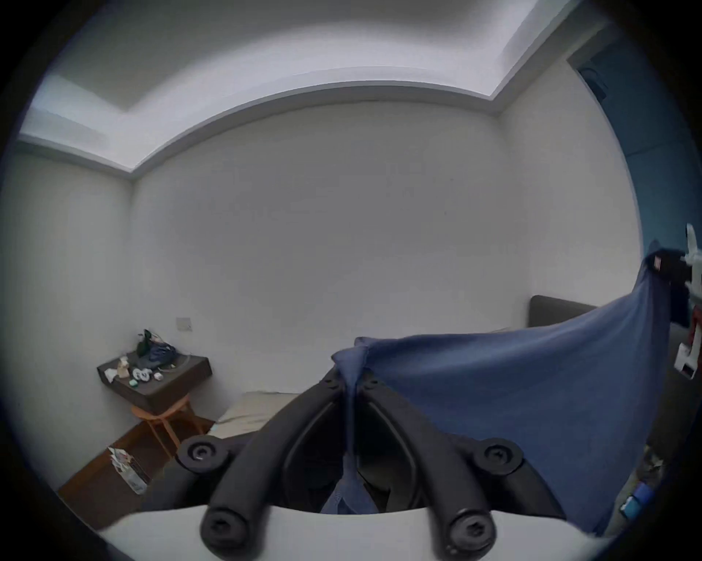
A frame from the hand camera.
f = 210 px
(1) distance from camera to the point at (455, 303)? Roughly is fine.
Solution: 110 cm
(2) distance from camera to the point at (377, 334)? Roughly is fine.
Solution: 113 cm
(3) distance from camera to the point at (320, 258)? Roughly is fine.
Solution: 112 cm
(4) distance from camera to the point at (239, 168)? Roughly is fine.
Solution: 110 cm
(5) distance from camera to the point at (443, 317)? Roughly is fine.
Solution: 111 cm
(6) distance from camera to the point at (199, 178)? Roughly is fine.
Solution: 111 cm
